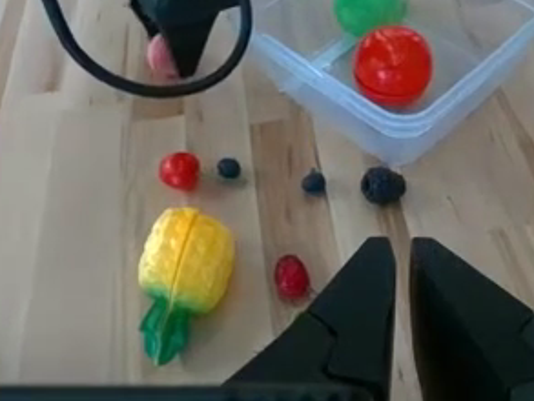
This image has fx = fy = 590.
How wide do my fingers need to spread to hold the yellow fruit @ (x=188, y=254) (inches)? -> 1.7 inches
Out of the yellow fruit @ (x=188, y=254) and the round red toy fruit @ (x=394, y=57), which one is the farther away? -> The round red toy fruit
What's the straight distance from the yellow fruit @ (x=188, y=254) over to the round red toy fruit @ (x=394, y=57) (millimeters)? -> 178 millimeters
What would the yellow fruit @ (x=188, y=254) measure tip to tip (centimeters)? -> 7.5 centimeters
